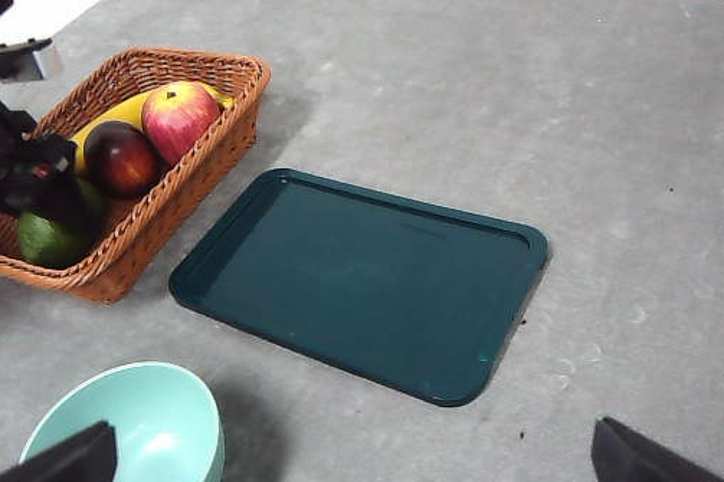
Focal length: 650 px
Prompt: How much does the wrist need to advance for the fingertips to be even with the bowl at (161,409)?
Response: 26.3 centimetres.

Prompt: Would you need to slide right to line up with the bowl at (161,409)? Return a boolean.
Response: False

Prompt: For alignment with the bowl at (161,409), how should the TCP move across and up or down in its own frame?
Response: Left by 12.6 centimetres and down by 15.8 centimetres.

